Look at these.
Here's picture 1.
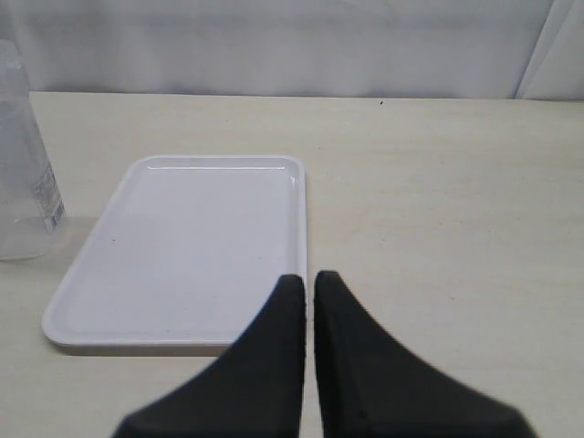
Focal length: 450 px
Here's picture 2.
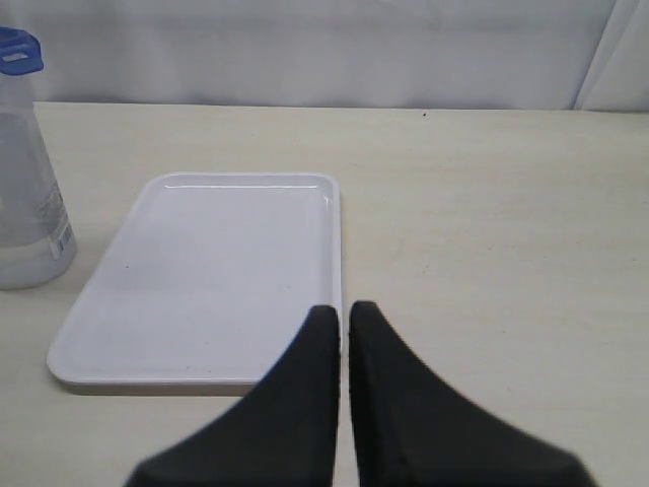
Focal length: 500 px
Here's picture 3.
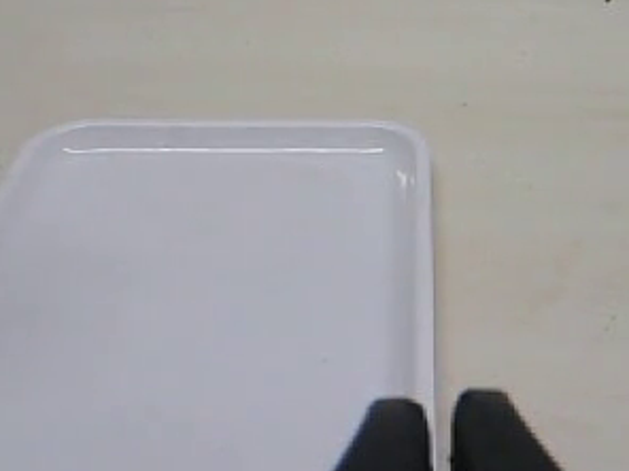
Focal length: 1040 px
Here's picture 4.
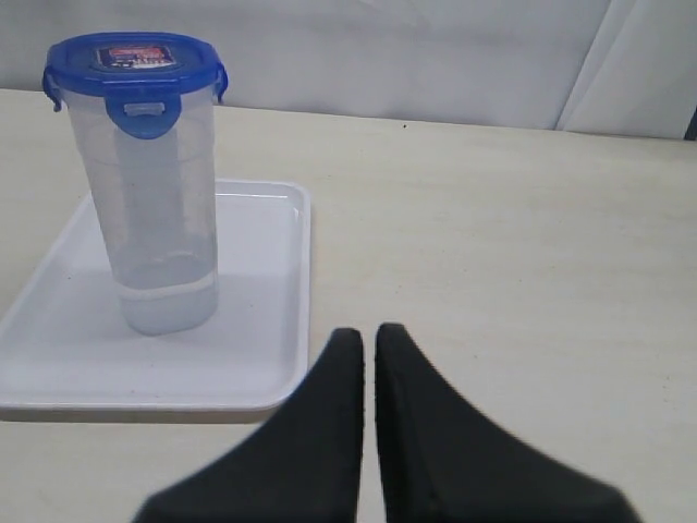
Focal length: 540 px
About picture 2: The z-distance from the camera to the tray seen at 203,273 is 418mm.
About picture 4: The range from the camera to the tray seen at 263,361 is 358mm.
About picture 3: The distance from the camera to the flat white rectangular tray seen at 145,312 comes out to 407mm.
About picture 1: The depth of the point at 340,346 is 78mm.
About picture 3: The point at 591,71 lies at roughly 560mm from the camera.
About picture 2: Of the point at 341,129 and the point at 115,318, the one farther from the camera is the point at 341,129.
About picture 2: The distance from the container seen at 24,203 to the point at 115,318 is 107mm.
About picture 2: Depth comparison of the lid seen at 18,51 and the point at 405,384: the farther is the lid seen at 18,51.
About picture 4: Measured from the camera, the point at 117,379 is 337mm away.
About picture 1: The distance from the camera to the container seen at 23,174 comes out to 338mm.
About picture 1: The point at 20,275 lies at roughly 360mm from the camera.
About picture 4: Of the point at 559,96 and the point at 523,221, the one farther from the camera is the point at 559,96.
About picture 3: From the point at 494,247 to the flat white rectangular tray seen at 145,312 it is 144mm.
